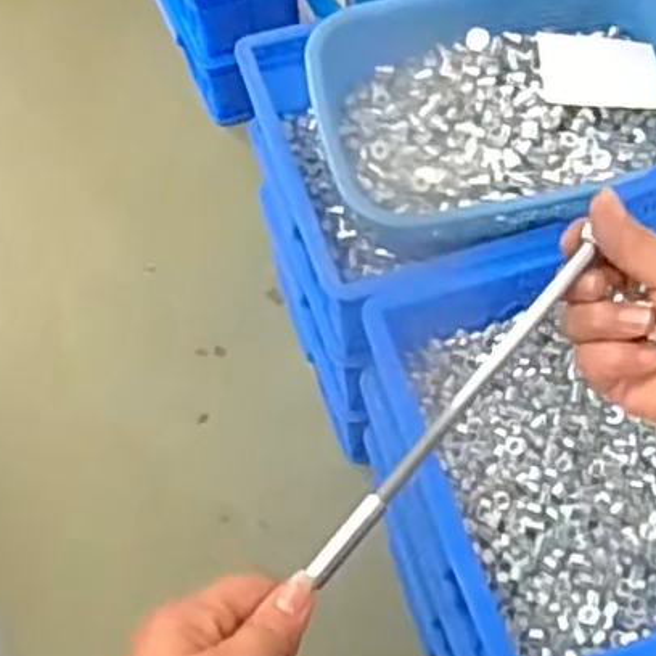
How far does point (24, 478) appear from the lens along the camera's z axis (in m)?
1.018

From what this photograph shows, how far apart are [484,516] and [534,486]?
43mm

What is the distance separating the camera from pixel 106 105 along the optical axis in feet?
4.352

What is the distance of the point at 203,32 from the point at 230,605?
0.862 metres

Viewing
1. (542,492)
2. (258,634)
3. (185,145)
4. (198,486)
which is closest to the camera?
(258,634)

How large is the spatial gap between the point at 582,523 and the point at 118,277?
0.661 meters

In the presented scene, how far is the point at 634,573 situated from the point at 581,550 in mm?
39

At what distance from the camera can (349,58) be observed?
90.9cm

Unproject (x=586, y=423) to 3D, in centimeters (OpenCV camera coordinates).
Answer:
(20.2, 7.5, 76.0)

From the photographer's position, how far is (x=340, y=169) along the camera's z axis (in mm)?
817

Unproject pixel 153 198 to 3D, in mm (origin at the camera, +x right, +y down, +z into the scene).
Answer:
(-211, -160, 1230)

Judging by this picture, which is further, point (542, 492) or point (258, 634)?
point (542, 492)

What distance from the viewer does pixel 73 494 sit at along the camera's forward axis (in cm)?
101.1

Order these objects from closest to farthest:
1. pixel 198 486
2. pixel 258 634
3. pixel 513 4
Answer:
pixel 258 634 → pixel 513 4 → pixel 198 486

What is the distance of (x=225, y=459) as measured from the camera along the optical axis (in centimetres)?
103.6

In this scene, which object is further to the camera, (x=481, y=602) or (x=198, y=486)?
(x=198, y=486)

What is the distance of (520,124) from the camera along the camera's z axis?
84.5 centimetres

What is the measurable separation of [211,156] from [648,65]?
1.912ft

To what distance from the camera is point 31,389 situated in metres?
1.082

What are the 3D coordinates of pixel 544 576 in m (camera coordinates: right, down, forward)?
(0.150, 0.171, 0.684)

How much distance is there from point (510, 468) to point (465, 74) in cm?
37.1

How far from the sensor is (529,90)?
85.7 cm

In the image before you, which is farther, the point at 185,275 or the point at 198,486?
the point at 185,275
